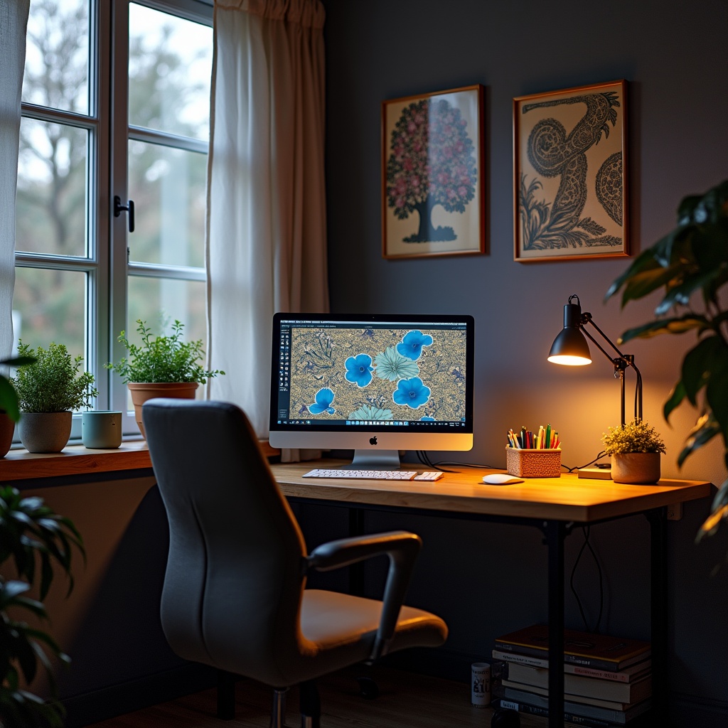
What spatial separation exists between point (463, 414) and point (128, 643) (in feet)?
4.09

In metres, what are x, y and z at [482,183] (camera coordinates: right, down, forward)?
(0.40, -0.61, 3.04)

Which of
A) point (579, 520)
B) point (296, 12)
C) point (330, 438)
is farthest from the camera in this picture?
point (296, 12)

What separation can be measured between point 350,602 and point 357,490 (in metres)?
0.34

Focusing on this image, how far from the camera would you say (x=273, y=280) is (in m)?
3.21

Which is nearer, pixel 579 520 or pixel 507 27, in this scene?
pixel 579 520

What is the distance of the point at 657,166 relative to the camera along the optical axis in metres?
2.72

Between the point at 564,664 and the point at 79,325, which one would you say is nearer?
the point at 564,664

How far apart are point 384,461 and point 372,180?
1.11 m

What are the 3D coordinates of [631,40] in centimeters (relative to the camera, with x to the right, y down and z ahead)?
(83, -100, 277)

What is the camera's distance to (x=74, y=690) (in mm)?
2578

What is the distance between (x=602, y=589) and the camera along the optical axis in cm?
281

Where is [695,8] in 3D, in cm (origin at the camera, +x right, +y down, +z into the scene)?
(98, -106, 265)

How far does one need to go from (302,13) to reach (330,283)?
3.30 ft

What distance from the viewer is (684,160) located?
8.76ft

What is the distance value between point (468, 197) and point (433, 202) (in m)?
0.14

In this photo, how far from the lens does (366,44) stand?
3.36m

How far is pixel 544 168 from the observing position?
292cm

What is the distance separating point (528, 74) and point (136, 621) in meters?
2.17

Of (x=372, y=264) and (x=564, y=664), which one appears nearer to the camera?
(x=564, y=664)

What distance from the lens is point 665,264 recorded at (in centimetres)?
130

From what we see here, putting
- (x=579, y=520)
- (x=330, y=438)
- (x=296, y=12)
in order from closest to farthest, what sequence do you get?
(x=579, y=520), (x=330, y=438), (x=296, y=12)

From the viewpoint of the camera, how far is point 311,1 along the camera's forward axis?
3355 mm
